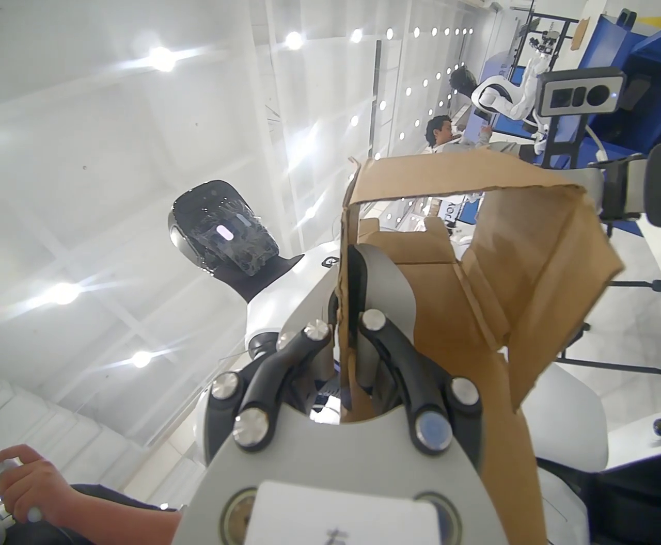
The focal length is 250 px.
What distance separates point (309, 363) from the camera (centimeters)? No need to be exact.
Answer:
8 cm, roughly.
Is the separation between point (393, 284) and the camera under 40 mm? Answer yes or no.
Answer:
No.
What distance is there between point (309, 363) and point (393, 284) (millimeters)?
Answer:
Approximately 49 mm.
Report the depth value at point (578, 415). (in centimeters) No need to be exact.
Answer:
40 cm or so.
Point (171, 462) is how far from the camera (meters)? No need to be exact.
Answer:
The camera is 3.07 m from point (171, 462).
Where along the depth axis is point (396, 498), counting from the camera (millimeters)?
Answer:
Roughly 46 mm.
